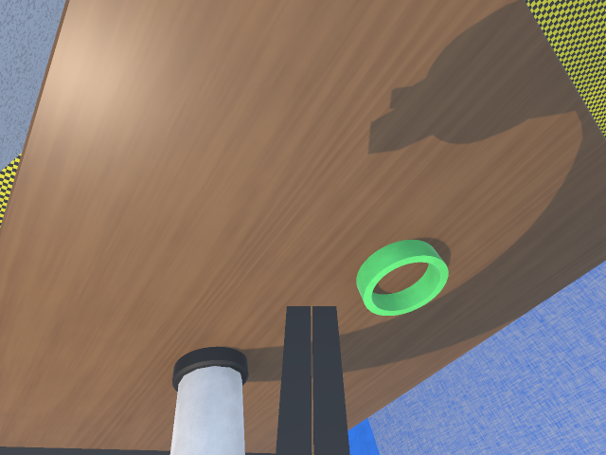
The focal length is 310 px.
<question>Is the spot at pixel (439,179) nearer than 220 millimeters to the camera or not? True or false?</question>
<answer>false</answer>
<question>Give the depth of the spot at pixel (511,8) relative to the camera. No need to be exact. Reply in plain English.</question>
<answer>The spot at pixel (511,8) is at a depth of 205 millimeters.</answer>
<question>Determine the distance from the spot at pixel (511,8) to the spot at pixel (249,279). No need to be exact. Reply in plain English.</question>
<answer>The distance from the spot at pixel (511,8) to the spot at pixel (249,279) is 293 millimeters.</answer>
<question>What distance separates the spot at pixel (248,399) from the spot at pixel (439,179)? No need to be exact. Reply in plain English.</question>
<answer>Measured point to point, the spot at pixel (248,399) and the spot at pixel (439,179) are 411 millimeters apart.</answer>
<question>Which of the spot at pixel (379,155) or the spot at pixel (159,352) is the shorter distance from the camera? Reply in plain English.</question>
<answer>Of the spot at pixel (159,352) and the spot at pixel (379,155), the one nearer the lens is the spot at pixel (379,155).</answer>
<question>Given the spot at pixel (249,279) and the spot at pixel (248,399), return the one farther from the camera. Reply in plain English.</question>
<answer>When the spot at pixel (249,279) and the spot at pixel (248,399) are compared by camera distance, the farther is the spot at pixel (248,399).</answer>
